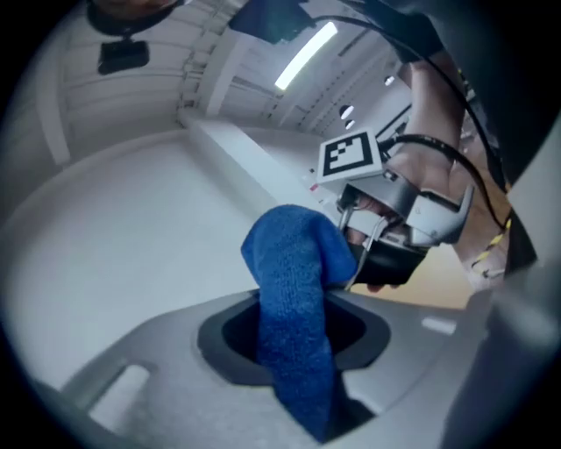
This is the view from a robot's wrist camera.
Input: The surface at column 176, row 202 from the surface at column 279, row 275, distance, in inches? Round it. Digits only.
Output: 45
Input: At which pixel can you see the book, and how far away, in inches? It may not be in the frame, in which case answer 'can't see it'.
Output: can't see it
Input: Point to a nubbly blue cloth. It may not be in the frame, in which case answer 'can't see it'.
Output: column 293, row 262
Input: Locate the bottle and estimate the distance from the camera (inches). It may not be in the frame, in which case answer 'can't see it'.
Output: can't see it
